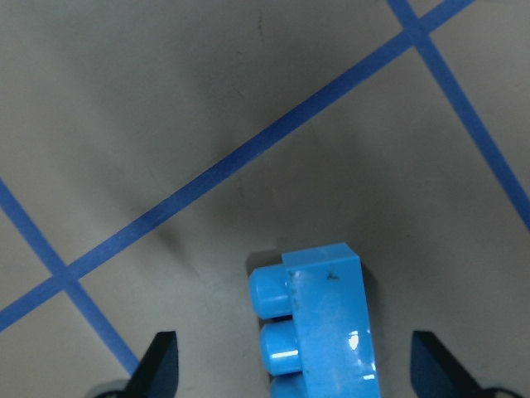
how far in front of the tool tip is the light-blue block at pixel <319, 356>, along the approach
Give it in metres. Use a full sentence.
In the gripper's forward direction, the gap from the tips to the light-blue block at pixel <319, 356> measures 0.019 metres.
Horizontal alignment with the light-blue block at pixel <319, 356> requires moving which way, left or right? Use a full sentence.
Relative to my fingers, the light-blue block at pixel <319, 356> is on my right.
